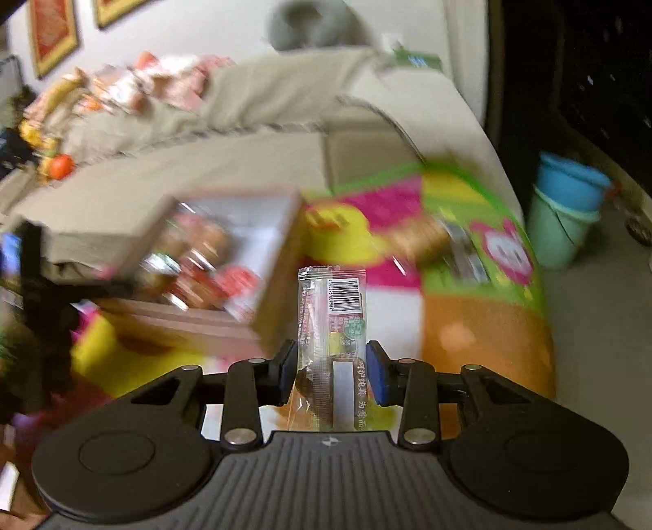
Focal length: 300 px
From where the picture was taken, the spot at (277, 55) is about 83.7 cm away.
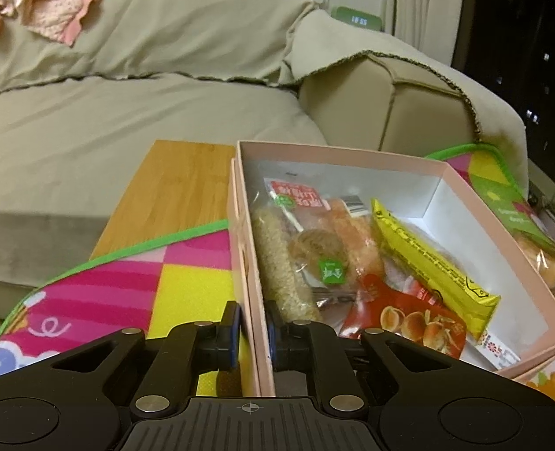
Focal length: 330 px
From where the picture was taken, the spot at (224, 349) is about 9.4 cm away.
